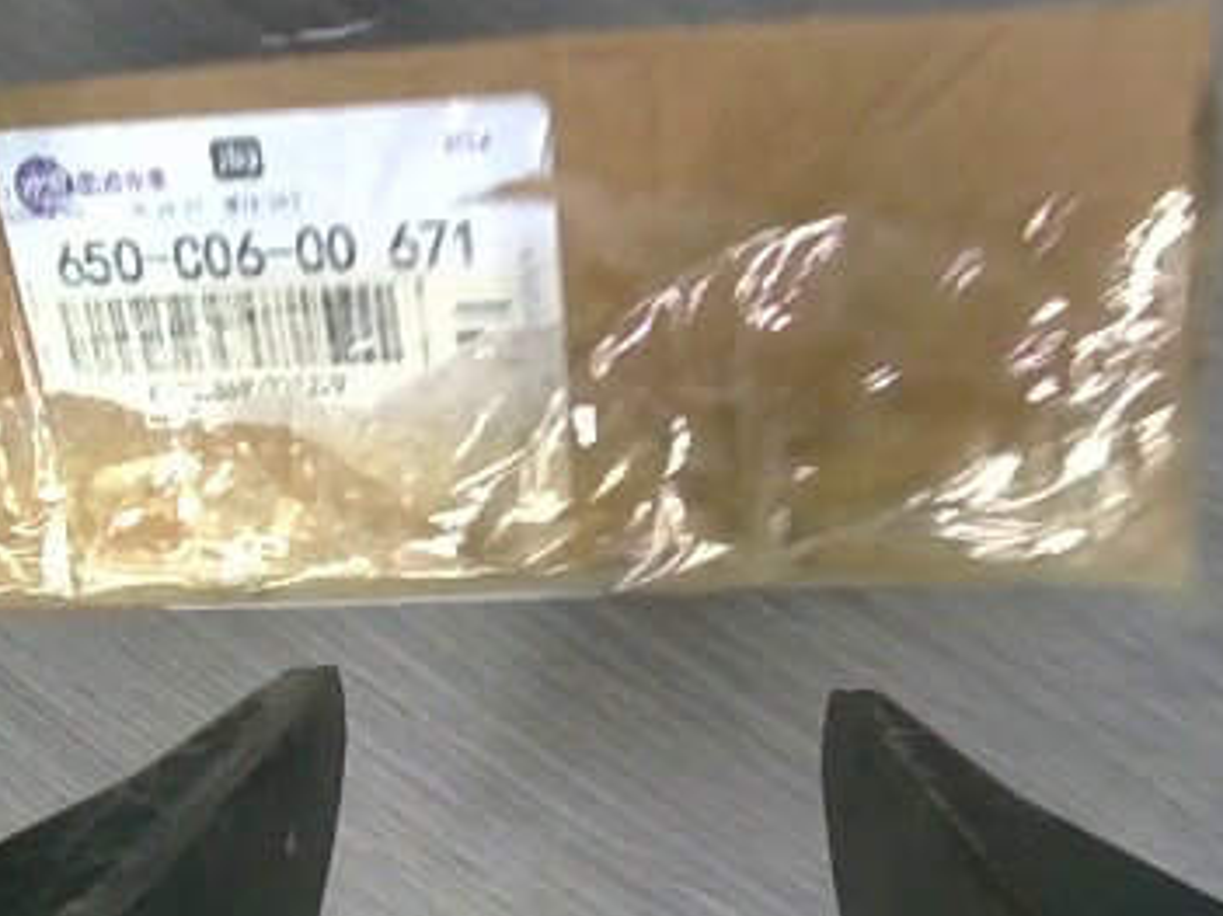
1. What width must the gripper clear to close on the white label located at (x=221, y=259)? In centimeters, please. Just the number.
3.8
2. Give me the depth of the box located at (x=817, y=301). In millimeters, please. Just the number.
170
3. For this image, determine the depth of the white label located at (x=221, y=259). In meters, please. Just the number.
0.178
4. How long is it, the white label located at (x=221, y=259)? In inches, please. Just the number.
2.9
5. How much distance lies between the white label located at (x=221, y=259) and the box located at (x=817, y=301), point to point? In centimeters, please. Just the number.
7.7
